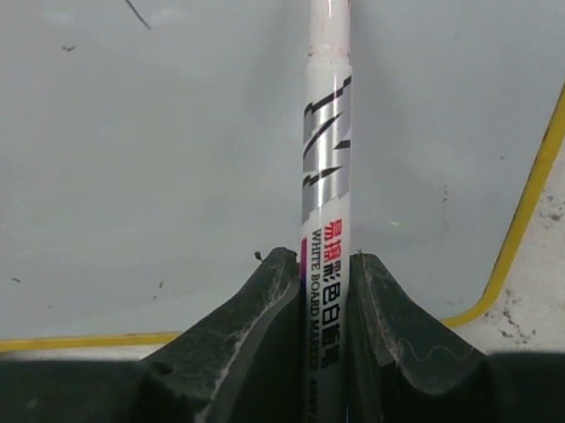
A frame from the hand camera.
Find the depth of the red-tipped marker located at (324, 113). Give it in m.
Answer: 0.114
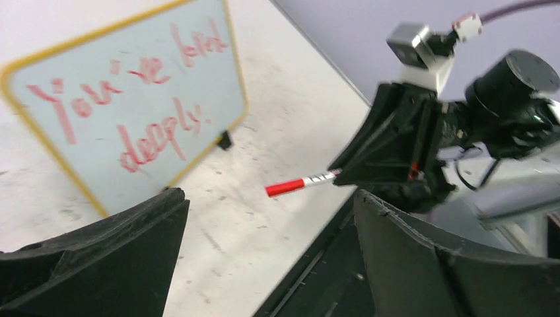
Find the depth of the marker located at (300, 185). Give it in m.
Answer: 0.297
